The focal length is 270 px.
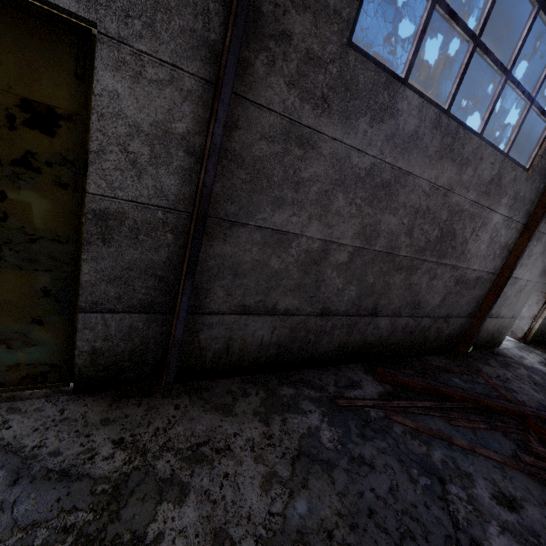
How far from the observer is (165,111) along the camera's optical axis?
106 inches

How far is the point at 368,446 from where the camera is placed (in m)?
3.91

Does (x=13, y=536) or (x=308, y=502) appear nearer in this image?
(x=13, y=536)

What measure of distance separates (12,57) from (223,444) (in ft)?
14.2

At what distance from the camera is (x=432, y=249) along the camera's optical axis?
550 centimetres

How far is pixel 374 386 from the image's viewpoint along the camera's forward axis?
209 inches

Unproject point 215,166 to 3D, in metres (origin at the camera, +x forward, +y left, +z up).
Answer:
(2.85, 0.60, 1.11)

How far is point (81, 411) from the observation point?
3.23 metres

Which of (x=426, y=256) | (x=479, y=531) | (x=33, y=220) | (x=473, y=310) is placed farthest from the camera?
(x=473, y=310)

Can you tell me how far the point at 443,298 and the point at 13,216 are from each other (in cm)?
765

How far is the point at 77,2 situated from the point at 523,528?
7156 mm

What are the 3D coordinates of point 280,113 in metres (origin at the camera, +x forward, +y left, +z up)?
(3.17, -0.08, 1.85)

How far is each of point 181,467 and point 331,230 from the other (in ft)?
11.7

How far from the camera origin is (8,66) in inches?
89.5

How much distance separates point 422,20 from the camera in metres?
3.60

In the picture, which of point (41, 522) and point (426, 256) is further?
point (426, 256)

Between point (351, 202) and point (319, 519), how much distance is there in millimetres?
3919

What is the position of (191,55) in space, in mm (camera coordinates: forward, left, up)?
(2605, 778, 2072)

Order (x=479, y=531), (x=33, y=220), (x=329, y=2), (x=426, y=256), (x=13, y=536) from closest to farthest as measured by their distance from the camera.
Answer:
1. (x=13, y=536)
2. (x=33, y=220)
3. (x=329, y=2)
4. (x=479, y=531)
5. (x=426, y=256)

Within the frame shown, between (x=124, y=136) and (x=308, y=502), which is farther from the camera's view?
(x=308, y=502)

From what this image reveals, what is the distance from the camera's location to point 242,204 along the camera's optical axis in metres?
3.40

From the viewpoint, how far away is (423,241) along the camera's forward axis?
5.27 m

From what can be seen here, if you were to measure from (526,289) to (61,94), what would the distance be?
11695 millimetres
